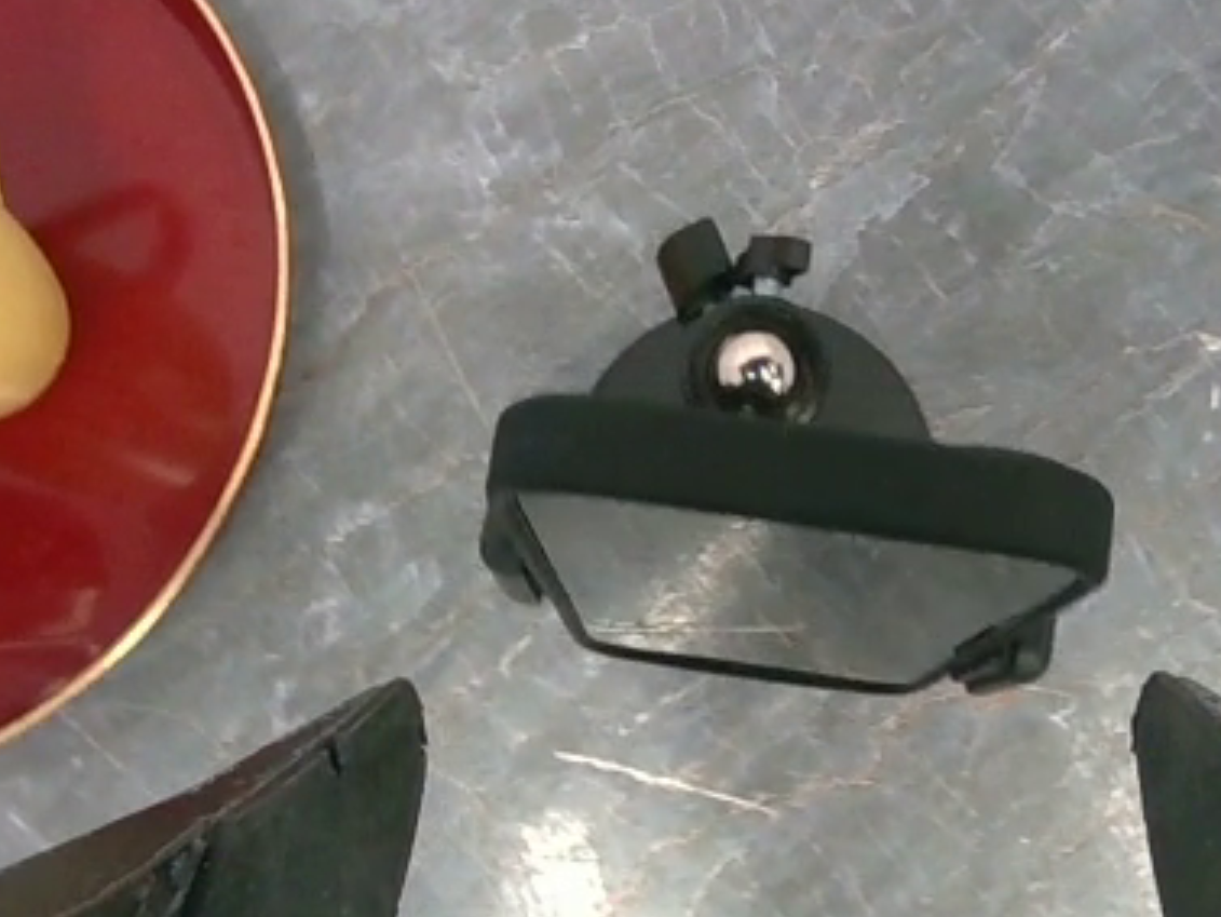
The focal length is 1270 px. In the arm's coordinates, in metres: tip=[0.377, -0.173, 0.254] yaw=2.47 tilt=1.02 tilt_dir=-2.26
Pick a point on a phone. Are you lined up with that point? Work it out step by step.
Phone: pixel (795, 558)
Going straight down, the gripper lands at: (778, 716)
Gap right in the image ≈ 0.002 m
Gap up in the image ≈ 0.018 m
Image right, in the arm's axes = (cos(yaw), sin(yaw)) = (cos(2.47), sin(2.47)) = (-0.783, 0.622)
Image up, in the arm's axes = (-sin(yaw), cos(yaw)) = (-0.622, -0.783)
Move = gap right · image right + gap up · image up = 0.002 · (-0.783, 0.622) + 0.018 · (-0.622, -0.783) = (-0.013, -0.013) m
Target = tip + move = (0.377, -0.173) + (-0.013, -0.013) = (0.364, -0.186) m
Distance to move = √((-0.013)² + (-0.013)²) = 0.018 m
Lined up (within 0.02 m)? 0.018 < 0.02, so yes
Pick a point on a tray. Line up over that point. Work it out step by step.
Tray: pixel (98, 413)
Going straight down, the gripper lands at: (778, 716)
Gap right in the image ≈ -0.206 m
Gap up in the image ≈ 0.093 m
Image right, in the arm's axes = (cos(yaw), sin(yaw)) = (cos(2.47), sin(2.47)) = (-0.783, 0.622)
Image up, in the arm's axes = (-sin(yaw), cos(yaw)) = (-0.622, -0.783)
Move = gap right · image right + gap up · image up = -0.206 · (-0.783, 0.622) + 0.093 · (-0.622, -0.783) = (0.103, -0.201) m
Target = tip + move = (0.377, -0.173) + (0.103, -0.201) = (0.480, -0.374) m
Distance to move = √(0.103² + (-0.201)²) = 0.226 m
Already lined up (within 0.02 m)? 0.226 ≥ 0.02, so no
